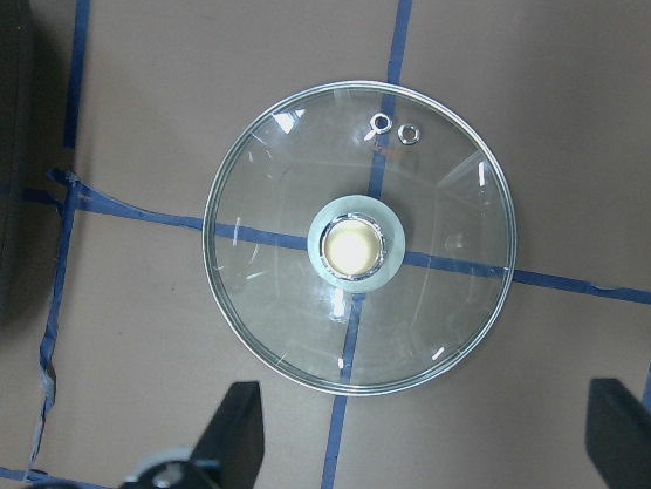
**For a two-finger grasp, how wide is the lid at [360, 224]? [centimeters]**
23.8 cm.

